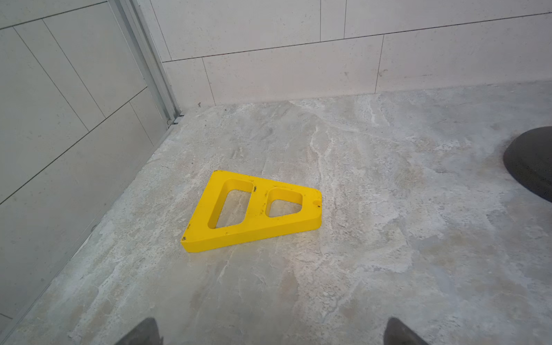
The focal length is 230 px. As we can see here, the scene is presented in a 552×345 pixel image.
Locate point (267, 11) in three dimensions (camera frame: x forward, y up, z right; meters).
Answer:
(0.379, 0.229, -0.014)

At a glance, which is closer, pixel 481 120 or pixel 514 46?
pixel 481 120

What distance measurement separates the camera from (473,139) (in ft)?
0.896

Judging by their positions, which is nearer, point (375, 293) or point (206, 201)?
point (375, 293)

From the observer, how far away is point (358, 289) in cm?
16.6

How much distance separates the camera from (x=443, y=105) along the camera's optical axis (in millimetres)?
334

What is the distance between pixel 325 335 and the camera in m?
0.146

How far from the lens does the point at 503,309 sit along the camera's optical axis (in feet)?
0.475

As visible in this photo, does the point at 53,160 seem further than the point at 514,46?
No

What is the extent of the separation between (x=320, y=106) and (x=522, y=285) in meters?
0.298

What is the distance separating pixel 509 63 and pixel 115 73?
59.7 centimetres

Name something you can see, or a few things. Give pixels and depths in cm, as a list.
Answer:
- yellow triangle block (252, 211): 21.4 cm

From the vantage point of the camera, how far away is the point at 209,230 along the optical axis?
206mm

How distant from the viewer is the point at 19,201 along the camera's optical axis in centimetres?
23.6

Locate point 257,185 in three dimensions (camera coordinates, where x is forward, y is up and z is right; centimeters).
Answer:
(24.0, -1.4, -2.0)

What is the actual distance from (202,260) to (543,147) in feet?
1.097

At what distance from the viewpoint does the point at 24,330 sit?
0.581ft

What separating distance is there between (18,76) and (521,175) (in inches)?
19.87
